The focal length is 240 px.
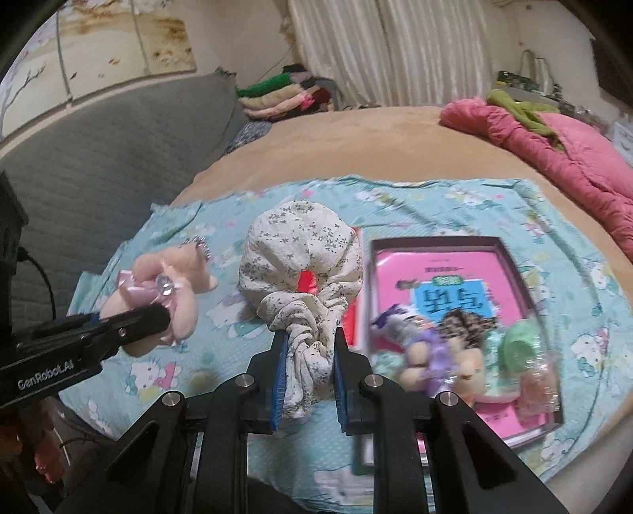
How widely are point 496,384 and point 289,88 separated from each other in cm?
203.3

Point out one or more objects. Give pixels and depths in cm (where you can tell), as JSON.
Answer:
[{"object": "purple plush toy", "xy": [431, 352], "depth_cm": 17.5}, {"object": "white floral scrunchie", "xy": [301, 257], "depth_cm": 11.3}, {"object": "grey headboard", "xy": [99, 150]}, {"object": "pink tray", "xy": [400, 257], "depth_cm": 35.7}]

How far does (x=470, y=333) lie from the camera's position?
0.214 meters

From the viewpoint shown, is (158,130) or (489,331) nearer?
(489,331)

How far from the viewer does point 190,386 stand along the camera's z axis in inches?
11.10

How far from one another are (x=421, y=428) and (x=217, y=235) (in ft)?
1.902

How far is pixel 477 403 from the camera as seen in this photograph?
0.185m

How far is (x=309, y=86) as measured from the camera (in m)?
1.898

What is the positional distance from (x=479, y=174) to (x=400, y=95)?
233.9 cm

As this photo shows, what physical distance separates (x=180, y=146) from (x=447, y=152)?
112.5 centimetres

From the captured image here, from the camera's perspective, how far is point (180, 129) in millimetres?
924

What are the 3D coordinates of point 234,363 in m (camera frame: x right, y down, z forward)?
(-0.105, 0.125, 0.302)

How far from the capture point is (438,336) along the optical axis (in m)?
0.192

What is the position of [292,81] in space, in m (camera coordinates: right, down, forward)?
(-0.150, -1.485, 1.487)

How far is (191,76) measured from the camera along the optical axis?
115.2 centimetres

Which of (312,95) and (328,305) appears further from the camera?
(312,95)

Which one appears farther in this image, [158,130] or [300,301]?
[158,130]

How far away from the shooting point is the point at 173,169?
88.2 cm
